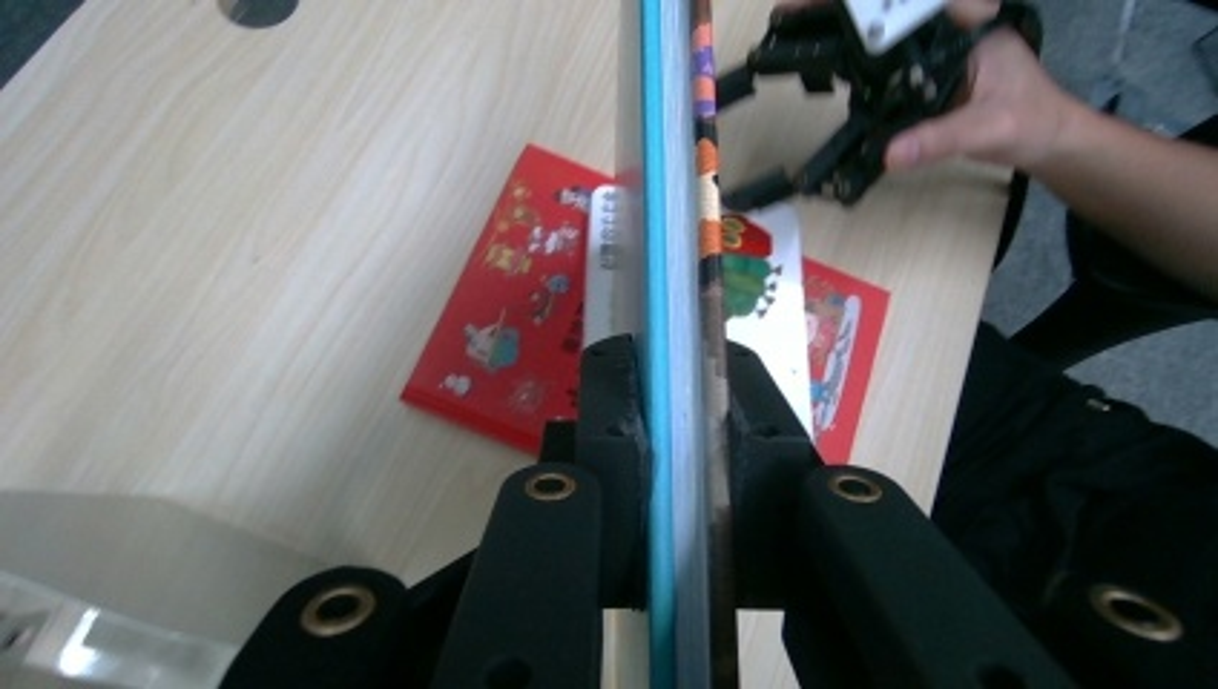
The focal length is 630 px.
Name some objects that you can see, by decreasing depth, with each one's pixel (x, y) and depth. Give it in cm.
- red book: [845, 314]; 38.2 cm
- red book: [501, 357]; 34.6 cm

